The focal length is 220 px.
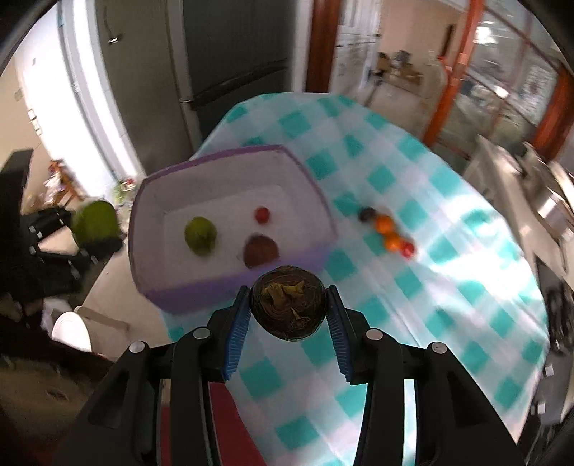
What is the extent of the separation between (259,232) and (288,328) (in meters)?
0.35

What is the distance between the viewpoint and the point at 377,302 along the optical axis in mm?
384

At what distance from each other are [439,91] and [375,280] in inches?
81.78

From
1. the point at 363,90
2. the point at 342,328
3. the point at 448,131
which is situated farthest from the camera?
the point at 363,90

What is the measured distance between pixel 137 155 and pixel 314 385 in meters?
1.38

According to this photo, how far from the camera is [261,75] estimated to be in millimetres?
805

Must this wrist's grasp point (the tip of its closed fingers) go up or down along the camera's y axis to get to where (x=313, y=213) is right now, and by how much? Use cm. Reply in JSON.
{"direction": "up", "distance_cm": 8.2}

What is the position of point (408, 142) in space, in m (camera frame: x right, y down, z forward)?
(0.282, -0.226, 0.428)

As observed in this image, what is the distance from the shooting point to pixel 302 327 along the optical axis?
0.347 ft

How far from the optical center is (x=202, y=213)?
0.47 meters

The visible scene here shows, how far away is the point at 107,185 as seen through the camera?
1.17m

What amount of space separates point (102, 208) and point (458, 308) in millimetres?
603

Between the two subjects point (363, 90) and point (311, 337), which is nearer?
point (311, 337)

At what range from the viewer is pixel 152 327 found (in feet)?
3.10

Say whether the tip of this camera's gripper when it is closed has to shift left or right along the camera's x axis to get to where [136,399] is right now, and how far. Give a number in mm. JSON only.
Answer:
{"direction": "left", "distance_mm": 47}

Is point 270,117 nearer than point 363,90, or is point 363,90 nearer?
point 270,117

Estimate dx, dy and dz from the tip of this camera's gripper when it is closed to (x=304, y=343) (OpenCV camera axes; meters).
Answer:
(0.027, 0.139, 0.209)

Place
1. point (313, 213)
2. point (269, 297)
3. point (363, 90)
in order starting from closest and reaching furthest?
1. point (269, 297)
2. point (313, 213)
3. point (363, 90)

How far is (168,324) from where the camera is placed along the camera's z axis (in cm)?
33.6

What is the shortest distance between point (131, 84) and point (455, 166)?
6.010 feet

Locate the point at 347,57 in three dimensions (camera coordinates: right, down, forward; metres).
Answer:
(0.507, -1.545, 1.368)

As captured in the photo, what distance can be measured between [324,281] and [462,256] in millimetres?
316

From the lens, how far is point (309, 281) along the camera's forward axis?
0.12 m

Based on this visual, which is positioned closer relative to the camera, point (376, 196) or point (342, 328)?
point (342, 328)

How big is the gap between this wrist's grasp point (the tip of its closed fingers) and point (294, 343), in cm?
25.0

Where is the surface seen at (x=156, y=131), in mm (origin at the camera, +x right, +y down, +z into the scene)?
(-577, -471, 760)

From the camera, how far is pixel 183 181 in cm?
41.7
